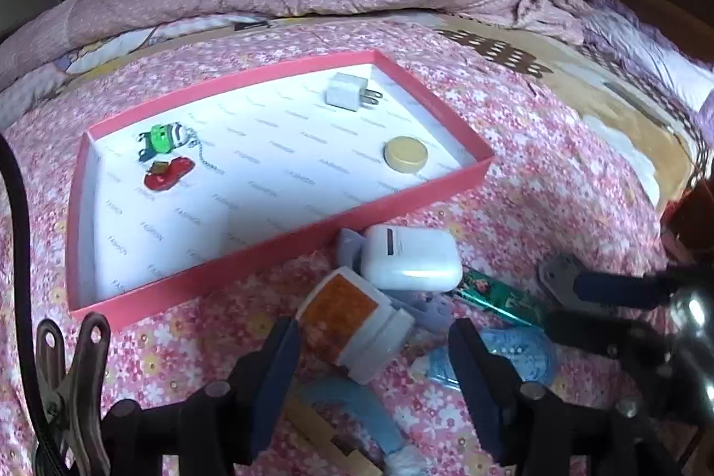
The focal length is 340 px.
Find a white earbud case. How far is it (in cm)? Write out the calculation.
Location: (411, 258)
Opposite edges: (361, 256), (461, 263)
Apparent size = sqrt((461 - 361)^2 + (263 - 256)^2) = 100 px
Physical size: about 5.3 cm
Depth = focal length * physical size / apparent size = 340 * 5.3 / 100 = 18.0 cm
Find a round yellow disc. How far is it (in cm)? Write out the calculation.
Location: (405, 153)
Opposite edges: (382, 150), (428, 158)
Apparent size = sqrt((428 - 382)^2 + (158 - 150)^2) = 47 px
Physical size: about 3.3 cm
Depth = focal length * physical size / apparent size = 340 * 3.3 / 47 = 23.9 cm
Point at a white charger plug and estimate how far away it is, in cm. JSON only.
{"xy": [350, 91], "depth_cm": 25.6}
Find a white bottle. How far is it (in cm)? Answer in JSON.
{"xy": [353, 323], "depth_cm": 13.5}
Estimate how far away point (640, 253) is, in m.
0.222
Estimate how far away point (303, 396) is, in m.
0.135
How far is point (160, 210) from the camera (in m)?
0.190
